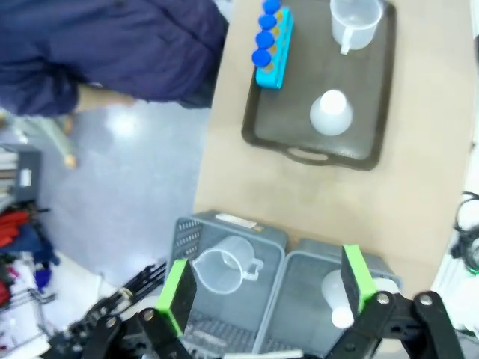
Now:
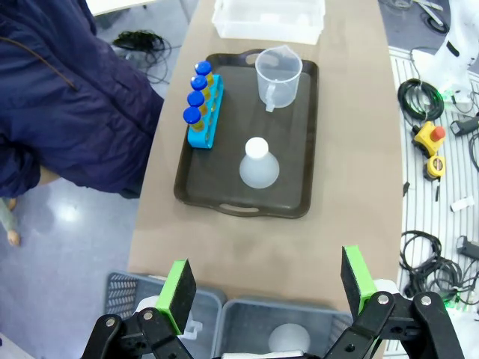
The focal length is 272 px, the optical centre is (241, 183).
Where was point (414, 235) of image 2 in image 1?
[471, 197]
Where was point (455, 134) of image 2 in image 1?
out of view
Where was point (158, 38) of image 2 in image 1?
out of view
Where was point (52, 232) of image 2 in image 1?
[110, 151]
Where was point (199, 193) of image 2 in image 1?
[267, 135]
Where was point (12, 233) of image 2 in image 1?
[69, 157]
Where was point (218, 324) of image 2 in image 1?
[281, 273]
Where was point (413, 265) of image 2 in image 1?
[463, 227]
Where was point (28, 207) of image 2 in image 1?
[85, 130]
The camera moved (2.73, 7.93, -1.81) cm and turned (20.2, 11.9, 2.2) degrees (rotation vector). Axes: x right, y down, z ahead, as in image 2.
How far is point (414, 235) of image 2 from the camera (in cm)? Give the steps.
Same point in image 1: (471, 197)
Lens distortion: too large to triangulate
Estimated depth ≈ 63.9 cm
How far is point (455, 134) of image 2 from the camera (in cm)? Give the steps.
Same point in image 1: out of view, so can't triangulate
Estimated depth ≈ 68.7 cm
